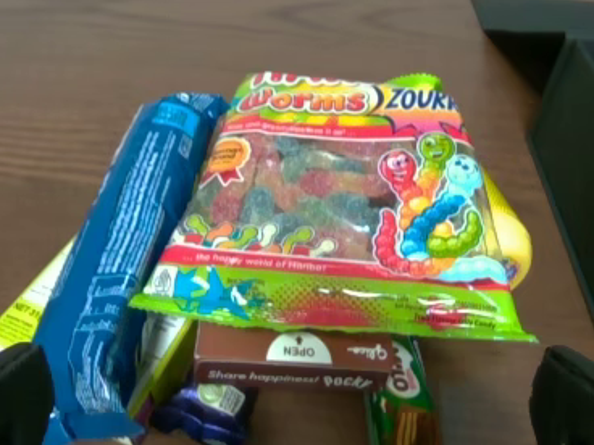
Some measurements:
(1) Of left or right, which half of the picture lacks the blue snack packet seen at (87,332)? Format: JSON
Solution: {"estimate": "right"}
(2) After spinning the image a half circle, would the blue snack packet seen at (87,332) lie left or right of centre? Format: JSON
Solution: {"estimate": "right"}
